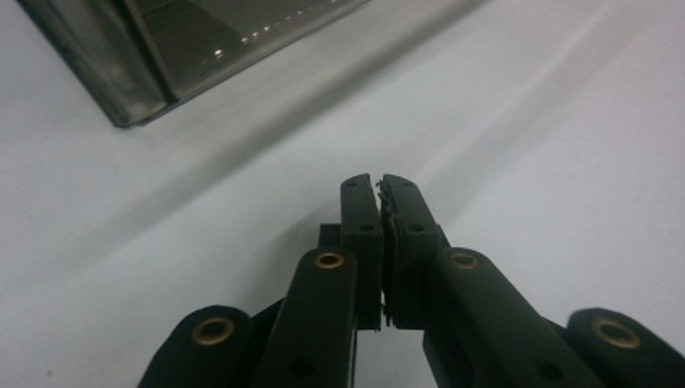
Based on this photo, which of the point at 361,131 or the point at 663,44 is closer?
the point at 361,131

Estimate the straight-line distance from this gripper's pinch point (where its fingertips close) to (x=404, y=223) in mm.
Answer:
32

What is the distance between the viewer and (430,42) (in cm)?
18.0

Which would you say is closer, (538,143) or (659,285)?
(659,285)

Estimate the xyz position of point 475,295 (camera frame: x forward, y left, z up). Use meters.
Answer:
(0.062, -0.024, -0.018)

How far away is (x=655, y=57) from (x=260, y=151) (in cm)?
21.1

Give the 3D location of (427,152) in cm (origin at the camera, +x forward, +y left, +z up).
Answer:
(14.8, -3.6, 1.8)

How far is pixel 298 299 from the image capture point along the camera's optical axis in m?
0.062

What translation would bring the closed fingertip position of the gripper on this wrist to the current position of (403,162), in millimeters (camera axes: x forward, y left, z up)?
(32, -15, 21)

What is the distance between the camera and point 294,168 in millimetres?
141

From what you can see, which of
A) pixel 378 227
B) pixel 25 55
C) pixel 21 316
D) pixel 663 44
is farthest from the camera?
pixel 663 44

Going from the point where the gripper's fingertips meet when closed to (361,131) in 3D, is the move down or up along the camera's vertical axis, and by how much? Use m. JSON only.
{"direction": "up", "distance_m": 0.034}

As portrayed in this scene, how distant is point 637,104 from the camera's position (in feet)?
0.551

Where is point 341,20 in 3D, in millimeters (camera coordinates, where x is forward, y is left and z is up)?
(185, 0, 92)

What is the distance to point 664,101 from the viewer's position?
0.170m

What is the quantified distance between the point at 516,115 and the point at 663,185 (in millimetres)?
66

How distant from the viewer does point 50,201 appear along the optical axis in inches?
5.07

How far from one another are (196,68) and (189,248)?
0.251 ft

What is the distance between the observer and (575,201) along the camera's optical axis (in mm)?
141

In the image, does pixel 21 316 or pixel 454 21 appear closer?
pixel 21 316

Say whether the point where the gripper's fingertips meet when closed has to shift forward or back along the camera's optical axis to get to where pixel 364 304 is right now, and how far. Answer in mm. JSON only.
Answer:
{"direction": "back", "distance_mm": 35}

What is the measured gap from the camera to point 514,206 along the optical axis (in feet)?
0.454

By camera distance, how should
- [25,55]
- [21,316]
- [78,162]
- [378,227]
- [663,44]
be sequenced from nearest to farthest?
[378,227], [21,316], [78,162], [25,55], [663,44]

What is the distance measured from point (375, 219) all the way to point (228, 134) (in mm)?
89

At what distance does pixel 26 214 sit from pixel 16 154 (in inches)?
1.13

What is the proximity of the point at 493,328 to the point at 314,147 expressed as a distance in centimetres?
10.6

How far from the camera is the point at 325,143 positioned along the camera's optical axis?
14.8 cm
